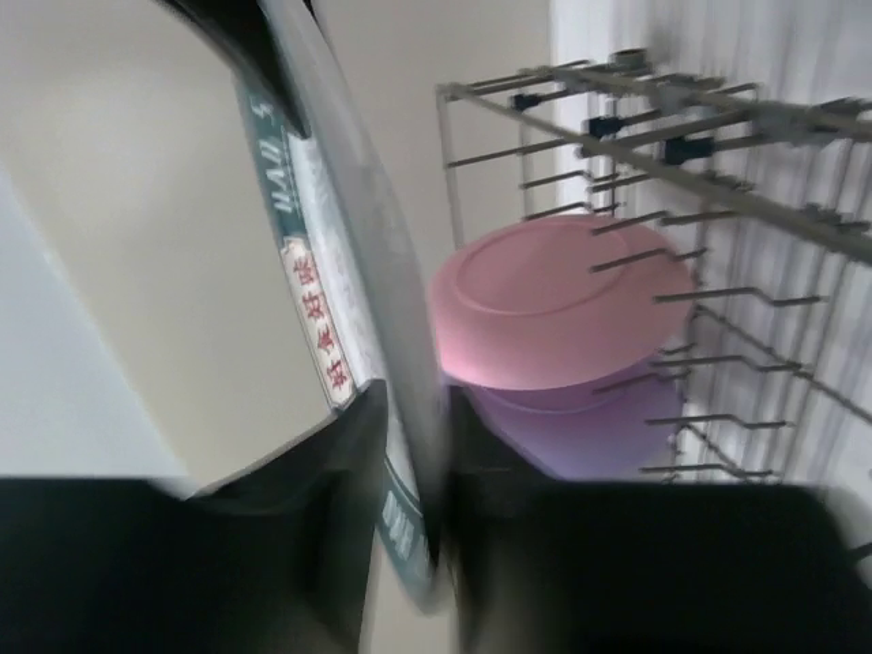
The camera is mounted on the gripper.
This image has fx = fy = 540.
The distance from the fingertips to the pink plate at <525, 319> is 18.5 centimeters.
